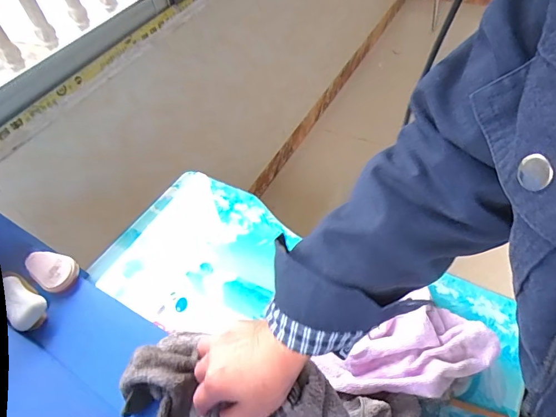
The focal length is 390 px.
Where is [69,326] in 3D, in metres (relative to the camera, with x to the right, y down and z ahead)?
(-0.265, 0.150, 0.500)

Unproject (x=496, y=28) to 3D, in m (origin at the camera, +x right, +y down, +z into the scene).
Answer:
(0.122, -0.100, 0.219)

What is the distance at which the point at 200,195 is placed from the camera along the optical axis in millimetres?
796

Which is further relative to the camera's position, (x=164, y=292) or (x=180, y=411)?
(x=164, y=292)

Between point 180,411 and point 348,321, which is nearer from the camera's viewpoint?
point 348,321

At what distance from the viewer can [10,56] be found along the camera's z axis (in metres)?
1.56

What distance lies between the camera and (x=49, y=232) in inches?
29.69

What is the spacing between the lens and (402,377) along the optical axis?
1.557ft

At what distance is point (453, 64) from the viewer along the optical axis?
28.6 centimetres

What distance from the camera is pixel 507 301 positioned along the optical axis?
0.60 metres

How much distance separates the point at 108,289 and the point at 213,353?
1.207ft

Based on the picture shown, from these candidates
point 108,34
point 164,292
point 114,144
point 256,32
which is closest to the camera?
point 164,292

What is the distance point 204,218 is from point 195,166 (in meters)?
0.37

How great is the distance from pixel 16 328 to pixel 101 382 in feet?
0.43

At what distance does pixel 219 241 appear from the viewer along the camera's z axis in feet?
2.41

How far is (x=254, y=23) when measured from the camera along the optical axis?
1171mm

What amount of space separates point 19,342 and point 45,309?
0.05m

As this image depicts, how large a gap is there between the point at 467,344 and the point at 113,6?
6.860 feet

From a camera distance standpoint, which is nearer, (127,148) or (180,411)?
(180,411)

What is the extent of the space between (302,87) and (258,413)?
1.48 m

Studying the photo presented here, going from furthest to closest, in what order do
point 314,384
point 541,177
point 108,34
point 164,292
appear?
1. point 108,34
2. point 164,292
3. point 314,384
4. point 541,177

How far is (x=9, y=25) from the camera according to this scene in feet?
4.94

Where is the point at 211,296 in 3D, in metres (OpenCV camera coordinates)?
(-0.112, 0.146, 0.659)
